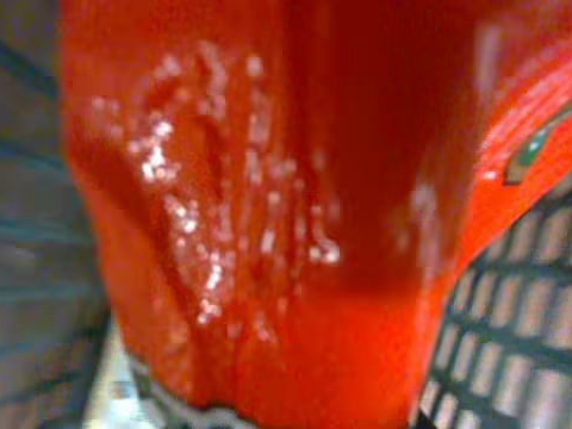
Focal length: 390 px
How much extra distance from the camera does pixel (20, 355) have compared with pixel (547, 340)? Roughly 94 mm
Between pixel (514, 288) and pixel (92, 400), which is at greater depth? Pixel (92, 400)
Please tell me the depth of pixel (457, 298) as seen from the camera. Roughly 222 mm
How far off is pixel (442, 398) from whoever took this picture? Roughly 204 mm
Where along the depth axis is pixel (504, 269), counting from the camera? Roughly 188 mm
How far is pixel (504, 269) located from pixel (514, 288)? Roughly 13 mm
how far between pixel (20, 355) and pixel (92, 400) Roughly 61 mm
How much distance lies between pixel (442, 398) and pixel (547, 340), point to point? Roughly 77 mm
